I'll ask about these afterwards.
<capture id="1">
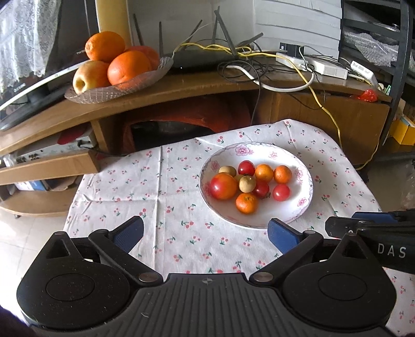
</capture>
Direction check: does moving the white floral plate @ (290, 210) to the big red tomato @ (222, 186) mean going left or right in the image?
Left.
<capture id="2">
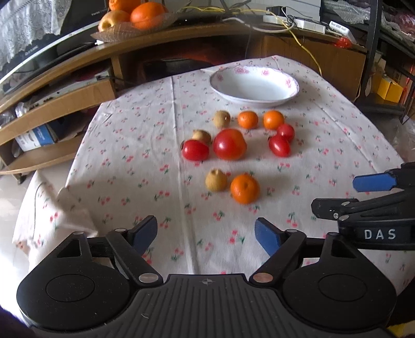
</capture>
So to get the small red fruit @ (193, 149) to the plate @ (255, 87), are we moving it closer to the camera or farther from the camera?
Farther.
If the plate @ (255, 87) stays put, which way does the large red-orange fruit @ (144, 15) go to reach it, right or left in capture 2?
Right.
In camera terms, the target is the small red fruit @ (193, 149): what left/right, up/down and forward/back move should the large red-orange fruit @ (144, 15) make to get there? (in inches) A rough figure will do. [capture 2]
Right 5 inches, down 13 inches, back 2 inches.
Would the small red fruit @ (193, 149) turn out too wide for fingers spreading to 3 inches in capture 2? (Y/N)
N.
